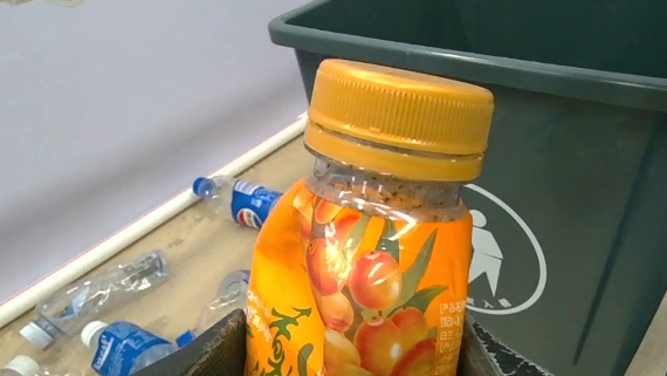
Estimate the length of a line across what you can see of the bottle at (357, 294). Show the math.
Physical span ≈ 4.8 cm
Edge pixels: (250, 279), (464, 309)
Span in the image = √((464 - 250)² + (309 - 279)²) = 216 px
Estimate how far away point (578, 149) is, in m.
0.276
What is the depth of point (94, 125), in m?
0.671
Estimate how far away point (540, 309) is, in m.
0.375
